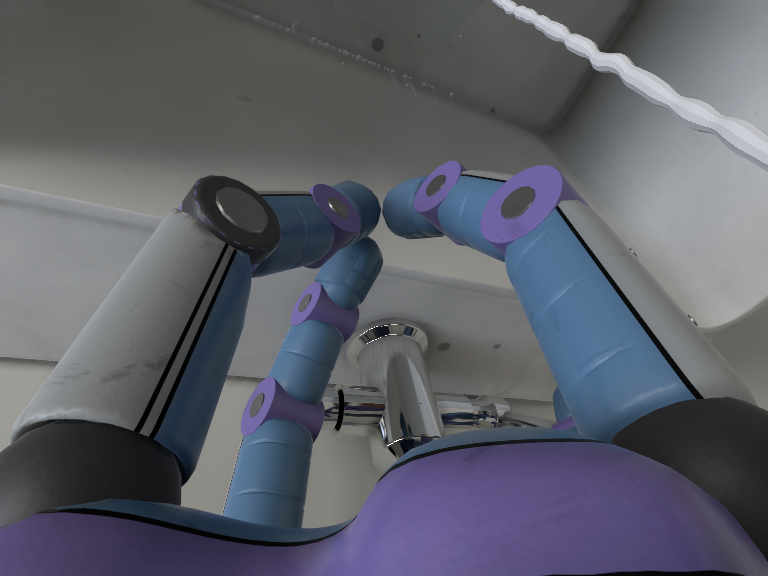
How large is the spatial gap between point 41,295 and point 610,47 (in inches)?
22.38

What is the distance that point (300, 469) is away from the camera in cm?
13.3

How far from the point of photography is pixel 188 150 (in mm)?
230

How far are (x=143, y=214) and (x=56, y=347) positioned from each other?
10.7 cm

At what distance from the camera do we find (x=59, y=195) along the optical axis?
175 millimetres

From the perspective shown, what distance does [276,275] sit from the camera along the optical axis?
8.76 inches

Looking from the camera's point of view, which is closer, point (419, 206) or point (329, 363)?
point (419, 206)

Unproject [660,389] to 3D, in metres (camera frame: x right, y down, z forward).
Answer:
(0.036, 0.013, 0.054)

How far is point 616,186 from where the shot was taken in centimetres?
44.6

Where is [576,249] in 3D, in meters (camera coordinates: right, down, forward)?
(0.035, -0.007, 0.077)

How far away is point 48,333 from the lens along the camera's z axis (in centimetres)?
22.3

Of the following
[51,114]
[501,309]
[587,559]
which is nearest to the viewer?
[587,559]

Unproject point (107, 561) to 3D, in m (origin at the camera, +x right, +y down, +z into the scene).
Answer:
(-0.026, 0.026, 0.040)

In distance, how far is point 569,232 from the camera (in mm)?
80

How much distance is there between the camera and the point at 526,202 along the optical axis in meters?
0.093

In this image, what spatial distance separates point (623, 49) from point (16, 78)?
0.532 m

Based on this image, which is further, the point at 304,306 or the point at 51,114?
the point at 51,114

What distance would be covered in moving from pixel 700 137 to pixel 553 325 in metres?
0.421

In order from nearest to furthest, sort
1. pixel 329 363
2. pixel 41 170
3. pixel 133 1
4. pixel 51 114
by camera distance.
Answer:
pixel 329 363, pixel 41 170, pixel 51 114, pixel 133 1

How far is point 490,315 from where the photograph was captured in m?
0.277

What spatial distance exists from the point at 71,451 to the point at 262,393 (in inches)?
4.00

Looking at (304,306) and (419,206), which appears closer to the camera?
(419,206)

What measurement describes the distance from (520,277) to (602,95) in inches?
19.60
